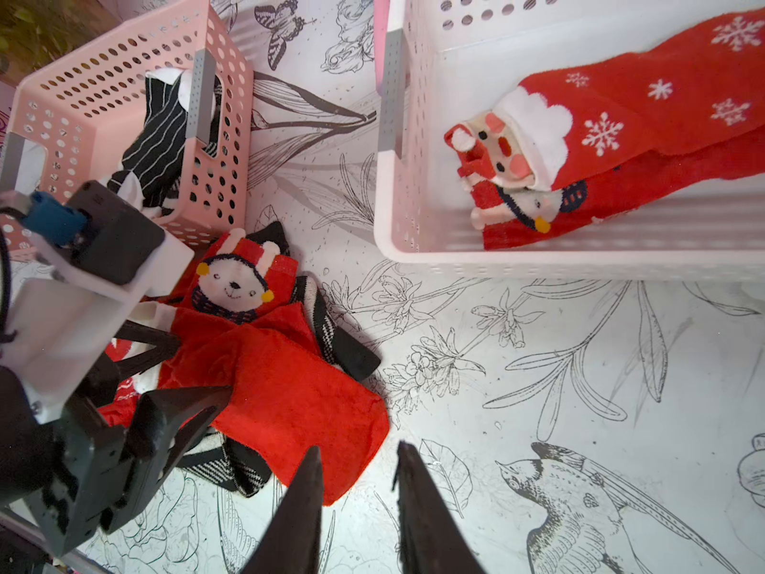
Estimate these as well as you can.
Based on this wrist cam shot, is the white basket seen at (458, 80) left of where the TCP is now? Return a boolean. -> false
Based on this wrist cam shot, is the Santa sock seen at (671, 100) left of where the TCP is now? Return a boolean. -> false
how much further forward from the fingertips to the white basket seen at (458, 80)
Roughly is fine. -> Estimated 0.25 m.
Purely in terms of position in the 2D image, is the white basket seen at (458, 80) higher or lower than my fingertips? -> In the 2D image, the white basket seen at (458, 80) appears higher than the fingertips.
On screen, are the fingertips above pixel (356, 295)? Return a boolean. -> False.
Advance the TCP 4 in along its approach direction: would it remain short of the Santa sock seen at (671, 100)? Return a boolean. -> true
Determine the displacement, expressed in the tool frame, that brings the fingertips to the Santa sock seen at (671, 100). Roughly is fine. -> It's 0.19 m to the right, 0.09 m up and 0.16 m forward.
